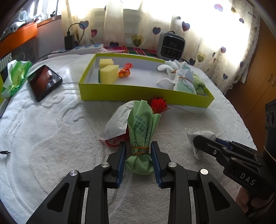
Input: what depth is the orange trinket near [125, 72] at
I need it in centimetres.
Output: 20.8
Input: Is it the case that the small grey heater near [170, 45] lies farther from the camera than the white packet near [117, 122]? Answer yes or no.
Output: Yes
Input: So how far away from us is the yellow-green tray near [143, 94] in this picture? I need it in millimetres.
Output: 166
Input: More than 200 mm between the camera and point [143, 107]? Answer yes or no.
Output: No
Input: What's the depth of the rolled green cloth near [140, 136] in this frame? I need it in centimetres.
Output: 11.4
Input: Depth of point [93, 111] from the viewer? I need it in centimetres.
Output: 15.7
